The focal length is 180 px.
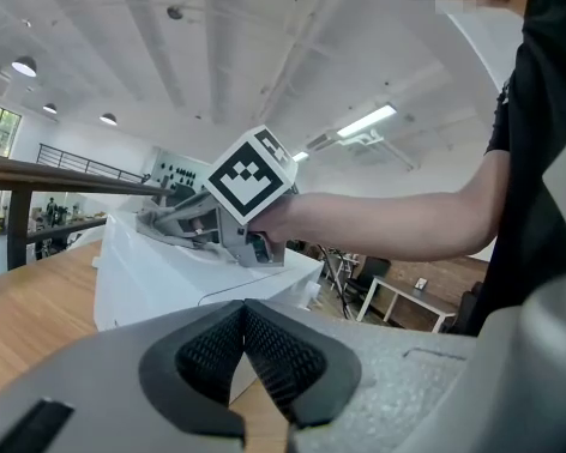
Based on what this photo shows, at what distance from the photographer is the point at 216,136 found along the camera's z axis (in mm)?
5403

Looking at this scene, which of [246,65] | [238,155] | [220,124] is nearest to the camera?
[238,155]

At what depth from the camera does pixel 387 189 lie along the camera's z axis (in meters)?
3.764

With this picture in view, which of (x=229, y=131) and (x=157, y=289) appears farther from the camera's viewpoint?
(x=229, y=131)

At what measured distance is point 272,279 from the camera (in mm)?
246

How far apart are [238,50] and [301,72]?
1.190 m

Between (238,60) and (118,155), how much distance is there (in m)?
5.300

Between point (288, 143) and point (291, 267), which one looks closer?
point (291, 267)

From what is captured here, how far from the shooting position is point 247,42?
2.052 meters

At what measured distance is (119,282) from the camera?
0.624ft

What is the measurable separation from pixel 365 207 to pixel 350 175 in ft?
17.012

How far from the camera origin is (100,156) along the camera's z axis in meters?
4.027

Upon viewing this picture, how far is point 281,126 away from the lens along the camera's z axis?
4.444 m

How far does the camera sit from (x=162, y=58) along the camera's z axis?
8.166 feet

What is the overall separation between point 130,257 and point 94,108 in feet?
26.310

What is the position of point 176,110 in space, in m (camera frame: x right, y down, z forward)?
(-3.469, -3.936, 4.716)

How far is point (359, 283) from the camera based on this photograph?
3608 mm

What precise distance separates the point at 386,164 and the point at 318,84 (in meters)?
2.342

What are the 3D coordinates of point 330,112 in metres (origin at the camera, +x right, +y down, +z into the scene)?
(1.046, -2.288, 3.317)

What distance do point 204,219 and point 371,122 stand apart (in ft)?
10.084

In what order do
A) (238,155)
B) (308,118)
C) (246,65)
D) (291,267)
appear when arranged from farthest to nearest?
(308,118), (246,65), (291,267), (238,155)

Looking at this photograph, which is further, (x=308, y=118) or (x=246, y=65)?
(x=308, y=118)

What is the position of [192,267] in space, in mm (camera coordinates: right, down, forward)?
(-95, 47, 178)
